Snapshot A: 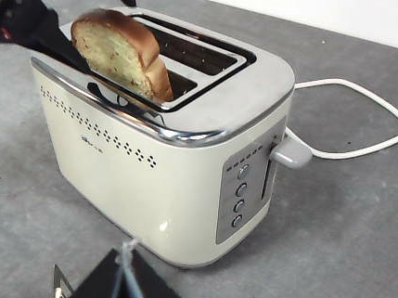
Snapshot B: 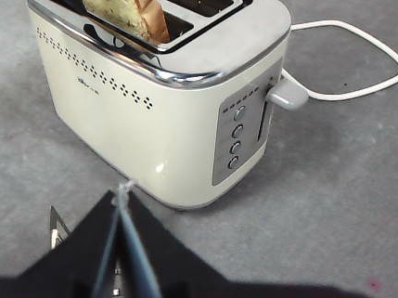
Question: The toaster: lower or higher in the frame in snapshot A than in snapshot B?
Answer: Lower

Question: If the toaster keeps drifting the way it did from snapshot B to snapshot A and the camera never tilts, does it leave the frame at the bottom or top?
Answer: Bottom

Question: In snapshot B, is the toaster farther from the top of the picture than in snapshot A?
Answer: No

